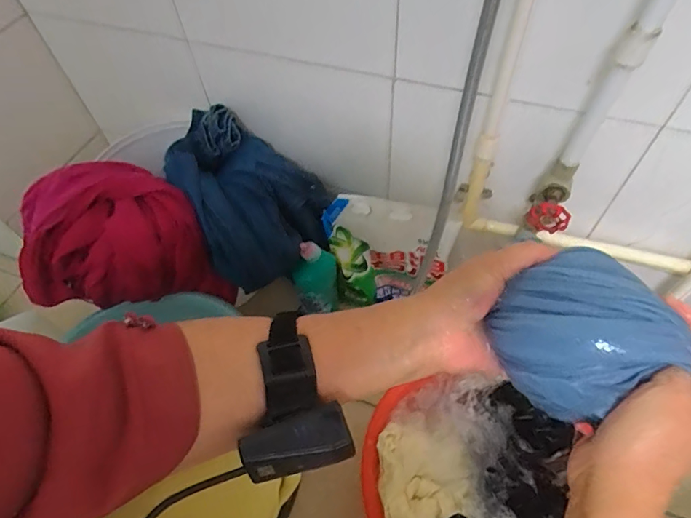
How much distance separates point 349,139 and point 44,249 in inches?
20.07

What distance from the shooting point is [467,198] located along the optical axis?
71.2 centimetres

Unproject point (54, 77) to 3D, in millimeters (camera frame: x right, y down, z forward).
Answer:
(-634, -395, 967)

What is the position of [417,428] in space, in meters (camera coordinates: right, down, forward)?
(0.113, 0.267, 0.701)

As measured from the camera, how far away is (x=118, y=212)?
0.661 meters

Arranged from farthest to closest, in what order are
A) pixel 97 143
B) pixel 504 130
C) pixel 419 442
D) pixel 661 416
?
pixel 97 143 → pixel 419 442 → pixel 504 130 → pixel 661 416

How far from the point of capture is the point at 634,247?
0.691 m

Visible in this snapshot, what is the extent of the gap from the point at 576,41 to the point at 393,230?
0.380 metres

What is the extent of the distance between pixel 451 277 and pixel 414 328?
0.048 meters

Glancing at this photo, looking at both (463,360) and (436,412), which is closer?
(463,360)

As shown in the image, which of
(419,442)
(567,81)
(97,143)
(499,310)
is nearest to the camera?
(499,310)

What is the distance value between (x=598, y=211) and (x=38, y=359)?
27.66 inches

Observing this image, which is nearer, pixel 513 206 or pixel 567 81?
pixel 567 81

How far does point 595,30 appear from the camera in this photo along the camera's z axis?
47.9cm

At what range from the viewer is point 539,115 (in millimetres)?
578

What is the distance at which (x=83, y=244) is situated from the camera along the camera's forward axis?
665mm

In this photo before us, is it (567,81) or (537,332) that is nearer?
(537,332)

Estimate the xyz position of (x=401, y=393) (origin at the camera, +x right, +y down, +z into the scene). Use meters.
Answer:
(0.090, 0.218, 0.719)

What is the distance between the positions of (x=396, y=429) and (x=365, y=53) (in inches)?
30.67

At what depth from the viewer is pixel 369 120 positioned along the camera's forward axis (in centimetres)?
72.7

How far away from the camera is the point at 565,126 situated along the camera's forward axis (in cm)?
58.2

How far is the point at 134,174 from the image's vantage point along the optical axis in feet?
2.270

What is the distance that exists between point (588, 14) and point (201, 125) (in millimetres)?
582
